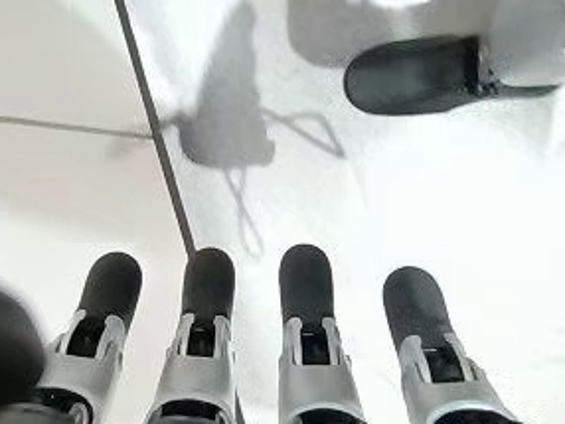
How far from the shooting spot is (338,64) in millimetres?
556

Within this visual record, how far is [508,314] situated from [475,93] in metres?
0.196

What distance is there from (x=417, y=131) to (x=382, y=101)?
0.154 ft

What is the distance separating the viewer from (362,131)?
555mm

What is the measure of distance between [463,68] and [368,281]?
19.6 centimetres

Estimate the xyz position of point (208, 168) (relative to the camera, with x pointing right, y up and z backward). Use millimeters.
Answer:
(-72, 42, -566)

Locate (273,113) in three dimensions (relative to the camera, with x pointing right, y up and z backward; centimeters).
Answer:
(-1.0, 9.1, -56.1)

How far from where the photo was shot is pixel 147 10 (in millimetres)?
565

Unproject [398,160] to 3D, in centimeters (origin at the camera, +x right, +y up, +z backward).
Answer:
(10.1, 4.5, -55.3)

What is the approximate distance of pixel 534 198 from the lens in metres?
0.543

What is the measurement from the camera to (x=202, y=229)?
56.7 cm

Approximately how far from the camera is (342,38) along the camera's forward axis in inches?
21.82

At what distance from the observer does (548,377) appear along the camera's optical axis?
54.3 cm

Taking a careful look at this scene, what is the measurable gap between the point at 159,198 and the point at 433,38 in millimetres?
265

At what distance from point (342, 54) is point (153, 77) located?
0.177 meters

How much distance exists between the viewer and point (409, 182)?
0.552 metres

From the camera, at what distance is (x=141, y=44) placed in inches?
22.31

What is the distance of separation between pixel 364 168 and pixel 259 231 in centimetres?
11.2
